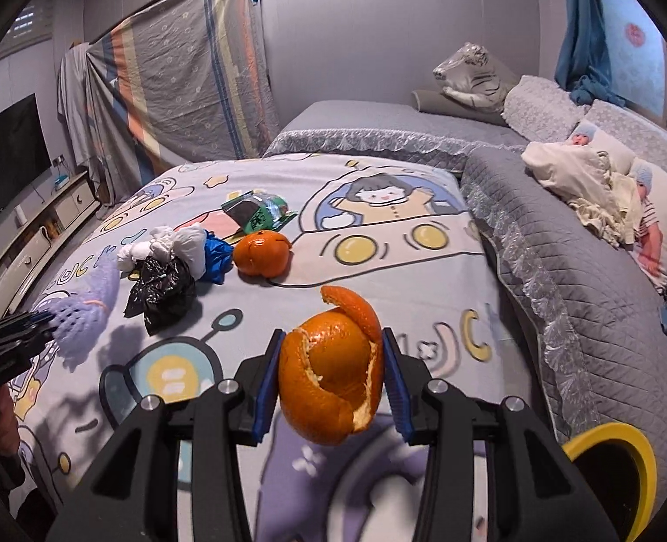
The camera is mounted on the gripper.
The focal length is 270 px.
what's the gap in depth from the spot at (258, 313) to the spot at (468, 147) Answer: Something like 82.0 centimeters.
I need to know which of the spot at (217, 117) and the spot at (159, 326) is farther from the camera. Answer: That's the spot at (217, 117).
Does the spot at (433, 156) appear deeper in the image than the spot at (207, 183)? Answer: Yes
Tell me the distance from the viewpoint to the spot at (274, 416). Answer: 16.7 centimeters from the camera.
